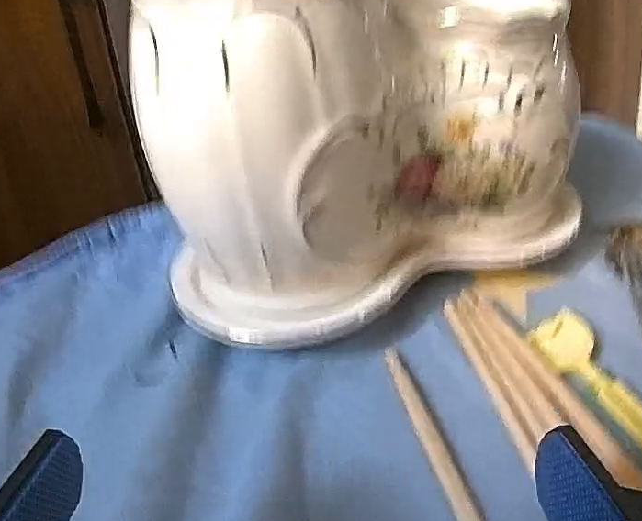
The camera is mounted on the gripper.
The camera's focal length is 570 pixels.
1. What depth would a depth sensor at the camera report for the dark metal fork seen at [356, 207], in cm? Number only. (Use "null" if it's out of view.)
null
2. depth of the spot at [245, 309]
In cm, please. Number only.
20.4
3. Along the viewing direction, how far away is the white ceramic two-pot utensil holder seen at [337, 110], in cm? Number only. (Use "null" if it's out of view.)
15.8
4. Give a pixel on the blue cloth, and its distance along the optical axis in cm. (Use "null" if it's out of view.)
[273, 505], 15.6 cm
